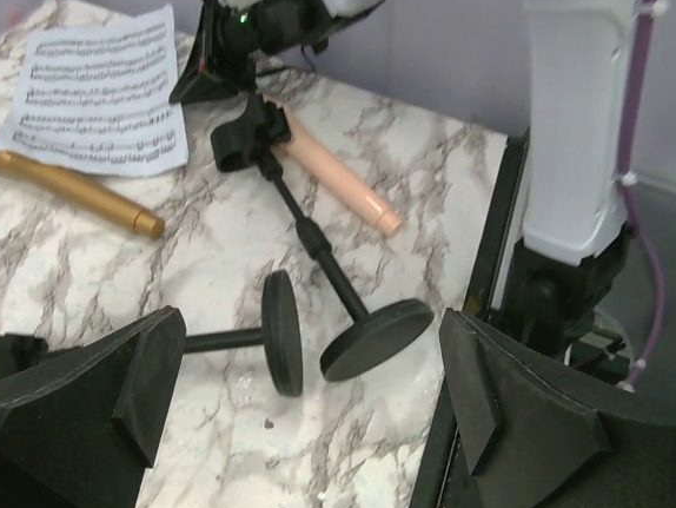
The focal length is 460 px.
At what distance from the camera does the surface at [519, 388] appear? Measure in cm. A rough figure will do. 9
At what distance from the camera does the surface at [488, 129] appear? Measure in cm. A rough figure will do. 65
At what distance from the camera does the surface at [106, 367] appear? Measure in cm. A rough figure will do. 10
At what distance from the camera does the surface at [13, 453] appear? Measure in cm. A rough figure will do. 7
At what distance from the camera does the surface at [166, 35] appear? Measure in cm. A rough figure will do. 67
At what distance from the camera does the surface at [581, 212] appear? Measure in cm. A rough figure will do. 33
